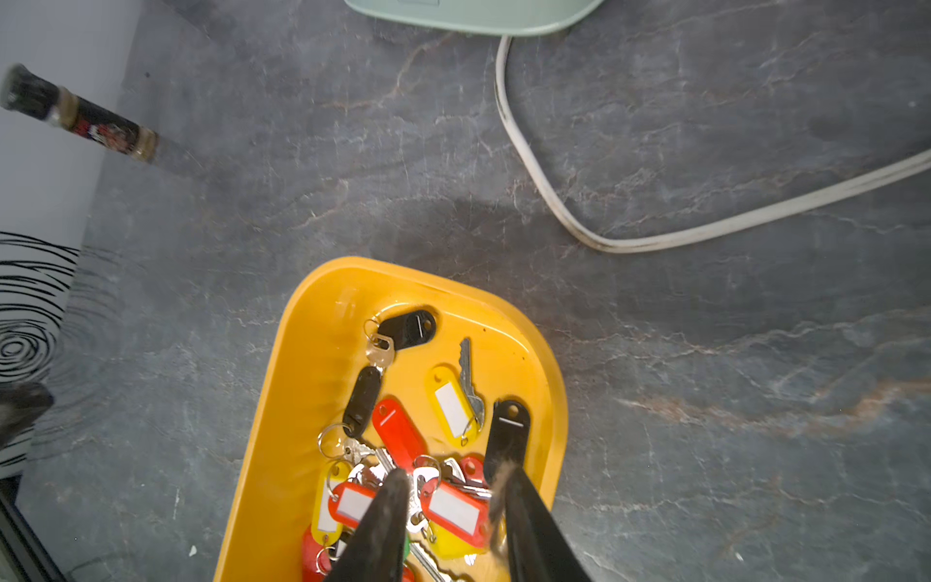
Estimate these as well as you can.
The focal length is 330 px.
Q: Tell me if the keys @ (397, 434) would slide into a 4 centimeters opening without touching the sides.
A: Yes
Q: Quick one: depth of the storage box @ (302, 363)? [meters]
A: 0.205 meters
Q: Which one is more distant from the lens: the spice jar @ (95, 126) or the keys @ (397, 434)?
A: The spice jar
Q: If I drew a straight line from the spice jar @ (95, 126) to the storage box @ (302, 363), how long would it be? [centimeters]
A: 38.6 centimeters
